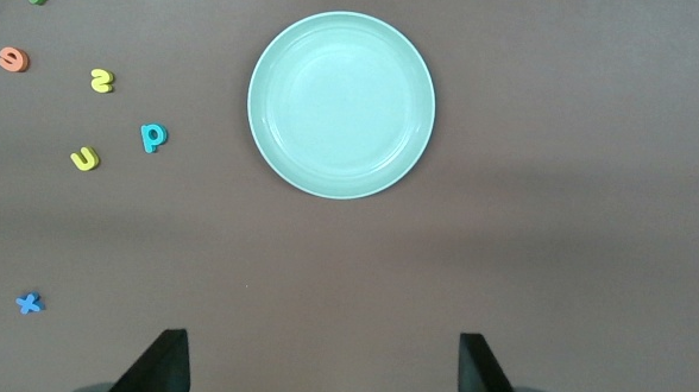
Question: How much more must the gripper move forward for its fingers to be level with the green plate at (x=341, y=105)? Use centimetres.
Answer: 35.9 centimetres

